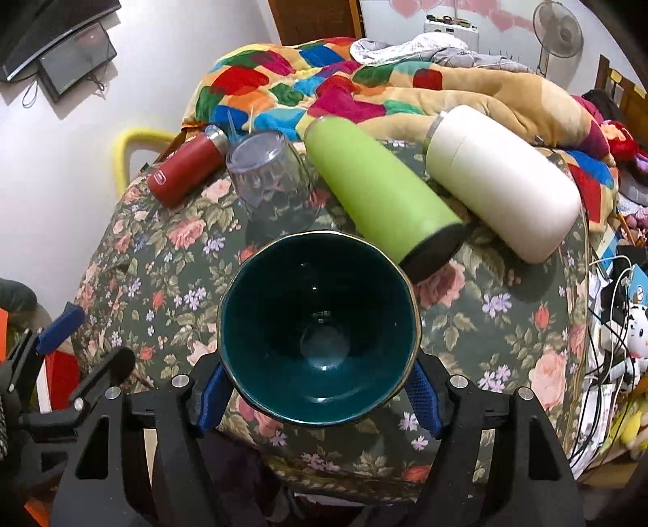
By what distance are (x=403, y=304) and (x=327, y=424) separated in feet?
0.172

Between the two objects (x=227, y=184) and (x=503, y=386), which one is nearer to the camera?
(x=503, y=386)

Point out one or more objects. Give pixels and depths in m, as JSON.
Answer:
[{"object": "glossy dark-green cup", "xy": [320, 345], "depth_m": 0.132}]

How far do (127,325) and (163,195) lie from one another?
0.168 metres

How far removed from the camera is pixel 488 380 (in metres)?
0.135

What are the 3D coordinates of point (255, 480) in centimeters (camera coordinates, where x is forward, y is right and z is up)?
(24.9, -8.4, -29.6)

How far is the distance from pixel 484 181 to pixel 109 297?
524 mm

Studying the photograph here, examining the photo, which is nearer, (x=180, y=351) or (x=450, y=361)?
(x=450, y=361)

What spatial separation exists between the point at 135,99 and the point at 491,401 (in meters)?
1.597

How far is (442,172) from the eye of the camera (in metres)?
0.178

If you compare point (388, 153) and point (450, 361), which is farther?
point (388, 153)

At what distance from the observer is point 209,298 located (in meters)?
0.220

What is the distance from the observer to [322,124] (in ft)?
0.678

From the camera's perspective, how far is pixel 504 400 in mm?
62

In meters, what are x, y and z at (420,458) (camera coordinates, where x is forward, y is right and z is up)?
(0.124, 0.072, -0.131)

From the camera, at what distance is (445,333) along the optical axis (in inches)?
6.31

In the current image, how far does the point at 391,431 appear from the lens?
139mm

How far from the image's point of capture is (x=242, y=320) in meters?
0.100
